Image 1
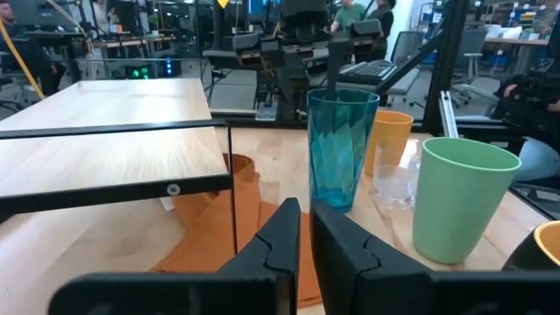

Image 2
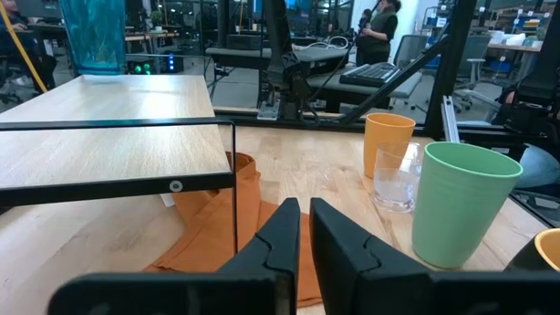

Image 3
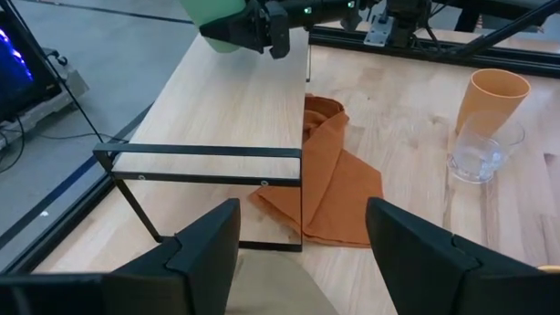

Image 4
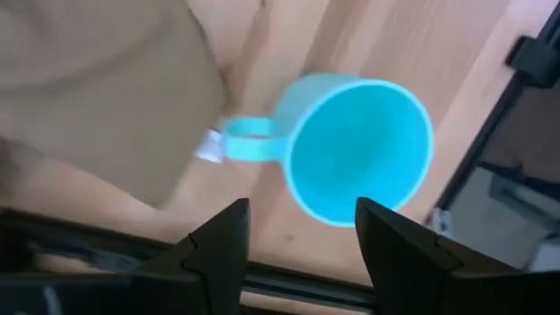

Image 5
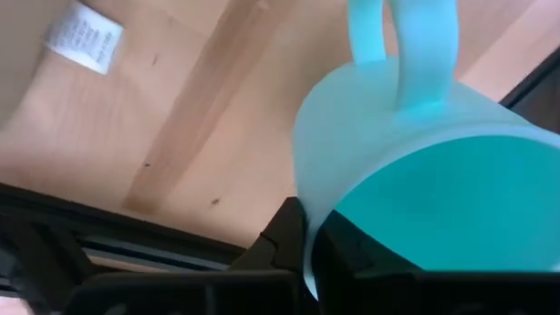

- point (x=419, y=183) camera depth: 5.2 inches
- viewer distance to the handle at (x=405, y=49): 2.9 inches
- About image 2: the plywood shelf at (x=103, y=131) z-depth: 9.7 inches
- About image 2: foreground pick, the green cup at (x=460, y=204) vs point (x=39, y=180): Point (x=39, y=180)
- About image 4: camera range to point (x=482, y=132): 11.1 inches
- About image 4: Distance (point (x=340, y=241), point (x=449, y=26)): 8.3 inches
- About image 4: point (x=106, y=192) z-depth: 9.1 inches
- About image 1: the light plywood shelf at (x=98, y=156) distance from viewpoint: 8.3 inches
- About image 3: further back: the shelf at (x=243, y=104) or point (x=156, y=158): The shelf at (x=243, y=104)
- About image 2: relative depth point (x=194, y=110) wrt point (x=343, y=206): -4.3 inches
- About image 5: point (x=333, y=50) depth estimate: 6.2 inches
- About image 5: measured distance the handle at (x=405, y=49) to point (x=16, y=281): 7.5 inches
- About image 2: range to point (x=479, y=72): 141.6 inches
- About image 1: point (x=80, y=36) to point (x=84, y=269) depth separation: 113.9 inches
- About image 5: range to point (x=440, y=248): 4.9 inches
